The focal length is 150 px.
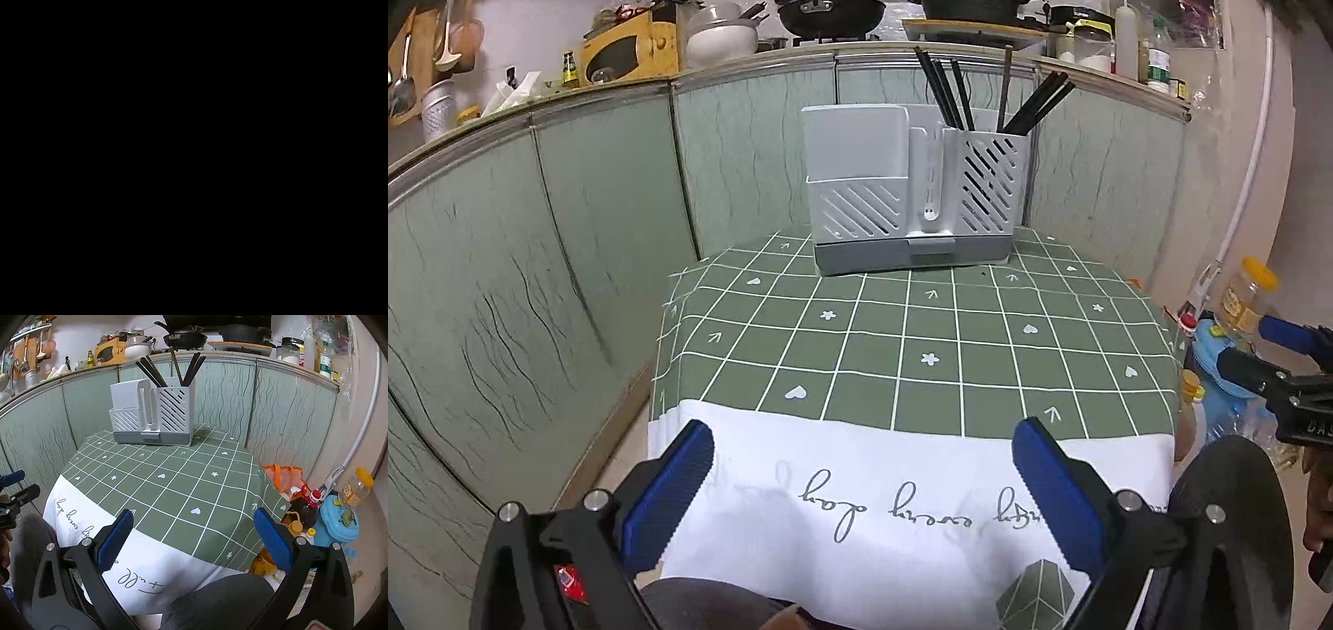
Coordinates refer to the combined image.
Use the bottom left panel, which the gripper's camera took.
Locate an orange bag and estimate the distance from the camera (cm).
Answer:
(284, 477), 62.3 cm

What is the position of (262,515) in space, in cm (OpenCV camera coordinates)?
(5.2, 3.4, 10.0)

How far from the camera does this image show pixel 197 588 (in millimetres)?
184

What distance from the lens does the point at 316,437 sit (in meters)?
0.557

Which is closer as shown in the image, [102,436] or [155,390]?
[155,390]

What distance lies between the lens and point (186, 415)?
0.348 meters

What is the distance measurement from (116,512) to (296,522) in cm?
45.3

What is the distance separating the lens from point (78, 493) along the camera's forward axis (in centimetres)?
25.1

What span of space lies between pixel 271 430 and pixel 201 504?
24.15 inches

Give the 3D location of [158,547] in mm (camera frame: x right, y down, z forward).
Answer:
(-48, 108, 185)

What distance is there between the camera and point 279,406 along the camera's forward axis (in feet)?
1.877

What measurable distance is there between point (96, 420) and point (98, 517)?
0.863m

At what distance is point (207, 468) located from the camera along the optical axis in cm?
32.8

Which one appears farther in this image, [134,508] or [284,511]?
[284,511]

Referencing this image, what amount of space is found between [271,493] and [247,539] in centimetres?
11.5

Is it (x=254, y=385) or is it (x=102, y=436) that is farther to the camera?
(x=254, y=385)

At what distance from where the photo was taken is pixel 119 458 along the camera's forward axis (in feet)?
1.169

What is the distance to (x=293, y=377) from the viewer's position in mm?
461
